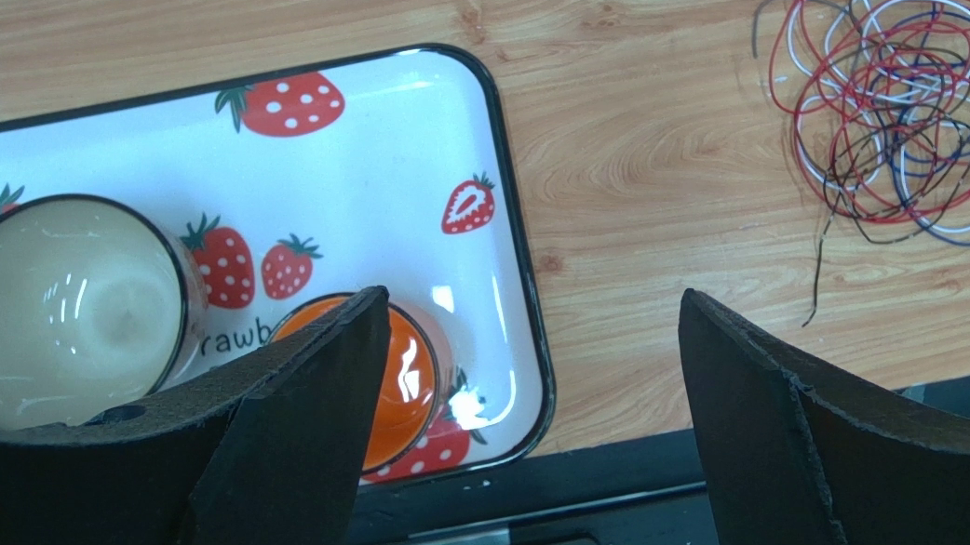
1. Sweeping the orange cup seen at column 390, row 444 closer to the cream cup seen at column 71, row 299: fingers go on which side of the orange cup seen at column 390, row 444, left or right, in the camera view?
Right
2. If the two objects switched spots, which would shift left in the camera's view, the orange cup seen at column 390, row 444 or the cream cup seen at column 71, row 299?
The orange cup
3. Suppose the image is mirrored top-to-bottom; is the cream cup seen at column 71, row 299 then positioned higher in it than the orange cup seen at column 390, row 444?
No
